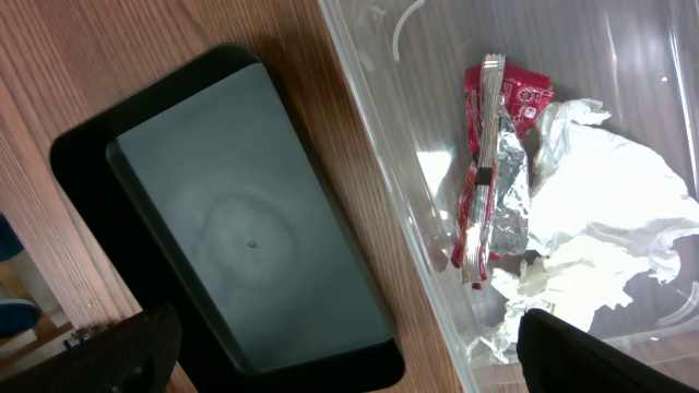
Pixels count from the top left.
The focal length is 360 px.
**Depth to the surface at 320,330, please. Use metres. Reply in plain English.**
The depth of the surface at 320,330 is 0.315 metres.

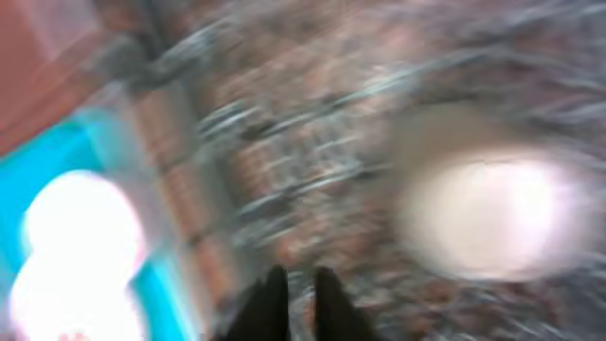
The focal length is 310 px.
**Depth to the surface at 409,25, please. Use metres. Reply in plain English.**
The depth of the surface at 409,25 is 0.206 metres.

